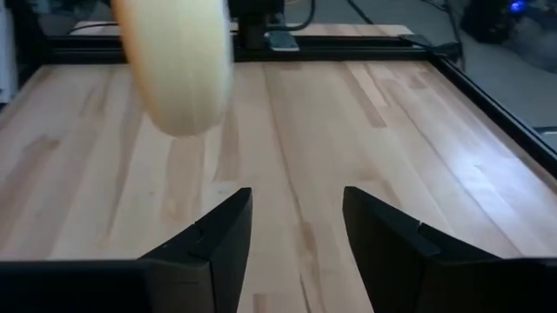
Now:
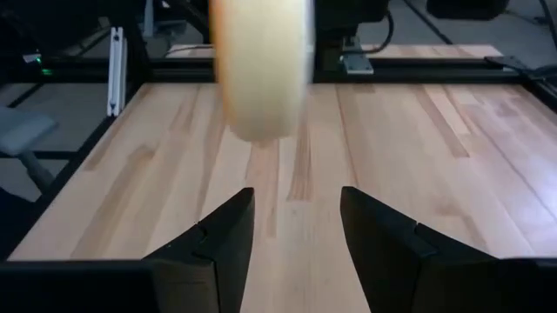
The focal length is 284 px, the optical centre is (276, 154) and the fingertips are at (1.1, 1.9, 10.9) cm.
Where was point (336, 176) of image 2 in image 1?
[264, 153]
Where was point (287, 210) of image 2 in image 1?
[213, 191]
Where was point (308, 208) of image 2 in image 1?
[235, 187]
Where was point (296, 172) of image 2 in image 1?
[222, 153]
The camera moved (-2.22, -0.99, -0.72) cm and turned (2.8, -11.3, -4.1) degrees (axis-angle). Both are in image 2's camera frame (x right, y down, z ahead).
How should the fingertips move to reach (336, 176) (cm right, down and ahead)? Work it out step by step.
In image 1: (264, 153)
Lens distortion: small
Without the rotation = (264, 153) rotated by (-2.8, 11.3, 4.1) degrees = (320, 168)
Parallax in x = 320 − 336 = -16 px
Pixels from centre = 320 − 276 = 44 px
Depth = (focal length × move right − pixels from centre × move ahead) ÷ parallax = (284 × (-2.22) − 44 × (-0.72)) ÷ (-16) = (-630.48 − (-31.68)) ÷ (-16) = -598.8 ÷ (-16) = 37.4 cm
Right of the camera = (x − centre x) × depth ÷ focal length = (336 − 276) × 37.4 ÷ 284 = 7.9 cm
Down from the camera = (y − centre y) × depth ÷ focal length = (176 − 154) × 37.4 ÷ 284 = 2.9 cm
From the fingertips = (right, down, depth) − fingertips = (7.9, 2.9, 37.4) − (1.1, 1.9, 10.9) = (6.8, 1.0, 26.5) cm
Between the fingers? no
